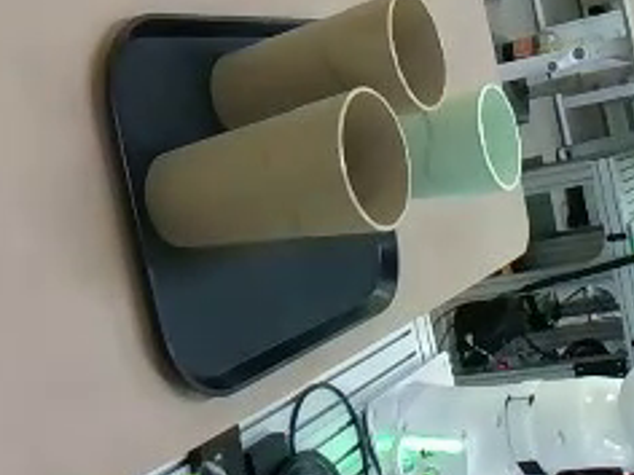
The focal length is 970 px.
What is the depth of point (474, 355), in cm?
287.2
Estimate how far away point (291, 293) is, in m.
0.75
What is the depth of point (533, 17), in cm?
377.9
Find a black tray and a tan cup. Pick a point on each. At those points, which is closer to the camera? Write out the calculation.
Black tray: at (237, 312), depth ≈ 68.0 cm
Tan cup: at (321, 167), depth ≈ 54.7 cm
Depths: 54.7 < 68.0
Answer: tan cup
